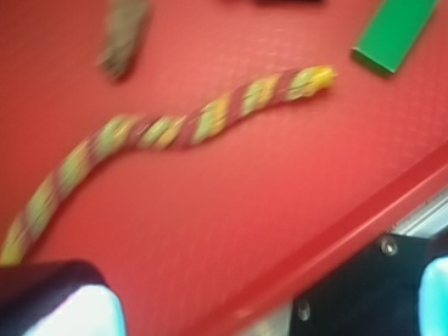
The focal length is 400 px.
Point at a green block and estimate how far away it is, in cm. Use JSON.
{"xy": [391, 33], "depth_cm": 25.7}
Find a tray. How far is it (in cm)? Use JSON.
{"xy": [207, 234], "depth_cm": 25.0}
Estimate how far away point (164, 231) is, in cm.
25.0
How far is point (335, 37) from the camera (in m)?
0.267
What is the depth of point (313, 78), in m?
0.250
